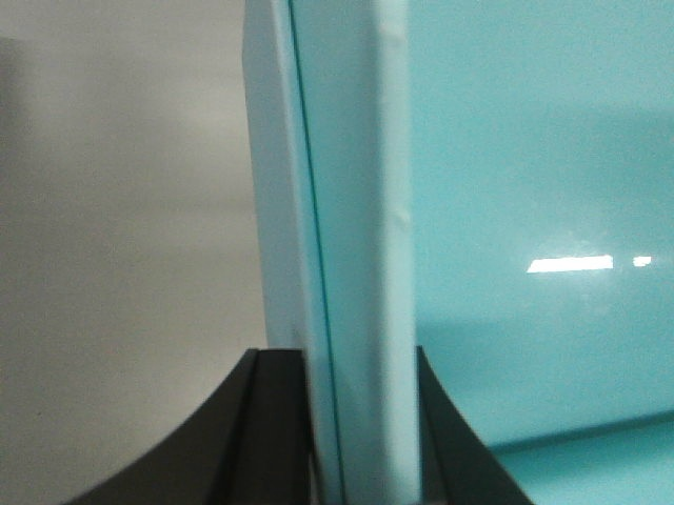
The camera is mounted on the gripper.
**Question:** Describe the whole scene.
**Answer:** A close-up view shows the upright edge of a glossy teal object running down the middle, with dark gripper fingers on either side of it at the bottom. To the right is a smooth teal surface with a bright reflection, and to the left is a plain, blurry grey-beige surface.

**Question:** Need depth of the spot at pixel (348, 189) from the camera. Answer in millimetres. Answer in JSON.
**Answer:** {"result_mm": 79}

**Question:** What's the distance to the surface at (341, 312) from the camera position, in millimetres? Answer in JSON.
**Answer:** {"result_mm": 85}

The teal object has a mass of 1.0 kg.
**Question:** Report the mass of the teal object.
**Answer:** The teal object has a mass of 1.0 kg.

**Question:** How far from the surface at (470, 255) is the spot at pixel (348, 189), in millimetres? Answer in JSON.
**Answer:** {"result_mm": 89}

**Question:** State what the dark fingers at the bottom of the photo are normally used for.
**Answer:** Gripping and holding objects

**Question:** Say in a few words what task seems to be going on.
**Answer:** Possibly gripping the edge of something teal

